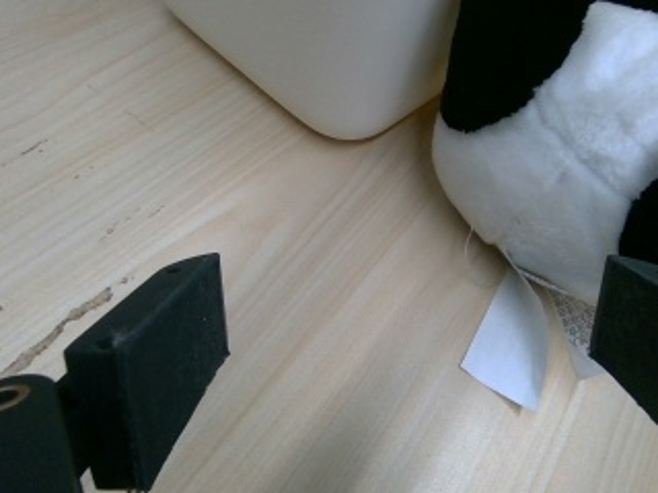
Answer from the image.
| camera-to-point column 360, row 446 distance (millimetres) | 169 |
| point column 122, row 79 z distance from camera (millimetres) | 245 |
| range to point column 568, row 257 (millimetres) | 173 |
